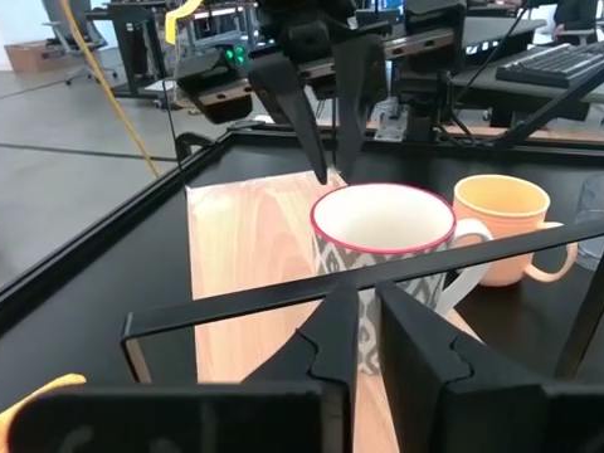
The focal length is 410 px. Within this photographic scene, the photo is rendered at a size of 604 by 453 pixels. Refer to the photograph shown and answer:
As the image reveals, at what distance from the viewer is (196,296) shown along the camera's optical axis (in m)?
0.343

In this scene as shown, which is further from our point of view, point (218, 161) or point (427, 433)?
point (218, 161)

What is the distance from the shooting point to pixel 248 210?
471mm

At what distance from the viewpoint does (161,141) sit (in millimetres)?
3566

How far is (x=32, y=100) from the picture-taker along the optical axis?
16.527ft

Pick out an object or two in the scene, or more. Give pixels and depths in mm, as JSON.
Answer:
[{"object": "white mug", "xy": [383, 233], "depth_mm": 234}]

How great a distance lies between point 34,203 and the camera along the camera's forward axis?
2.669 metres

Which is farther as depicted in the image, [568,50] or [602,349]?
[568,50]

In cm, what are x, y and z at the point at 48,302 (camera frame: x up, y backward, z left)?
(-7.8, -43.0, 25.8)

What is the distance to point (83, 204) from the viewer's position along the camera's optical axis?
8.646ft

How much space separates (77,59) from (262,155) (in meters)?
5.975

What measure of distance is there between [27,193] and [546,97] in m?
3.061

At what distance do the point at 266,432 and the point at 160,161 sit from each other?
3375 mm

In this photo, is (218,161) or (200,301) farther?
(218,161)

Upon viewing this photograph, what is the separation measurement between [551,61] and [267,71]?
39.26 inches

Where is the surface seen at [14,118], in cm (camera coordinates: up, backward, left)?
(111.0, -438.6, 296.2)

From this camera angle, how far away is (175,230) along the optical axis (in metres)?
0.539

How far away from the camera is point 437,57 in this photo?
10.37 inches
